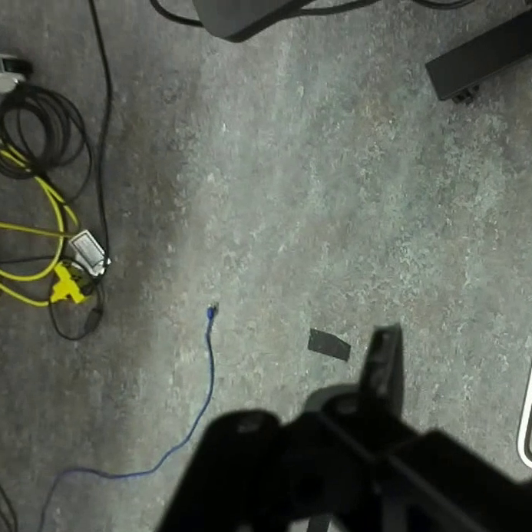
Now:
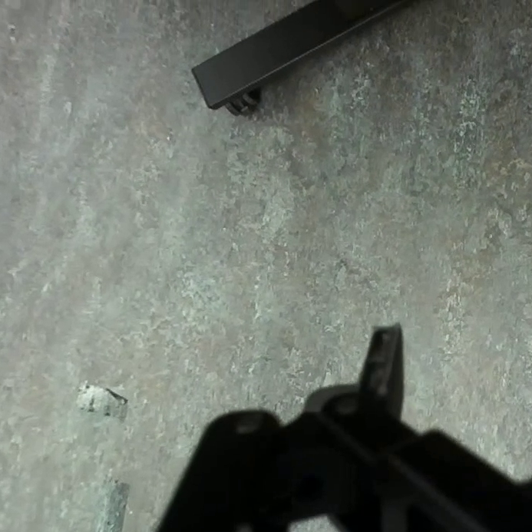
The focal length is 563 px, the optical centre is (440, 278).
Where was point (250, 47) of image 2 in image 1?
[482, 45]
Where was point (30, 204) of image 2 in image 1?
[268, 176]
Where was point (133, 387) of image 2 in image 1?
[356, 335]
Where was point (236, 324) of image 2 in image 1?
[447, 289]
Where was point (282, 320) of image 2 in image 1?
[489, 288]
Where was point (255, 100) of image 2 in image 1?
[475, 90]
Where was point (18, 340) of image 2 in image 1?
[259, 290]
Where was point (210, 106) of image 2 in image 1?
[441, 97]
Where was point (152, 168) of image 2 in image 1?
[375, 148]
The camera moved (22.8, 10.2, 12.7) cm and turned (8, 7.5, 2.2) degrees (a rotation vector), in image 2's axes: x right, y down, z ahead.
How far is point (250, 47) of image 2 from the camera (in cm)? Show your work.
Match in image 1: (482, 45)
Lens distortion: small
Corrected for the turn = (482, 45) rotated by (-8, -7.5, -2.2) degrees = (401, 133)
Disparity in x = 401 − 250 = 151 px
Pixels from centre = 401 − 440 = -39 px
Depth = (focal length × move right − pixels from centre × move ahead) / disparity = (563 × 22.8 − (-39) × 12.7) / 151 = (12836.4 − (-495.3)) / 151 = 13331.7 / 151 = 88.3 cm
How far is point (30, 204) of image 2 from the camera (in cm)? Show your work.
Match in image 1: (268, 176)
Lens distortion: small
Corrected for the turn = (268, 176) rotated by (-8, -7.5, -2.2) degrees = (184, 261)
Disparity in x = 184 − 30 = 154 px
Pixels from centre = 184 − 440 = -256 px
Depth = (focal length × move right − pixels from centre × move ahead) / disparity = (563 × 22.8 − (-256) × 12.7) / 154 = (12836.4 − (-3251.2)) / 154 = 16087.6 / 154 = 104.5 cm
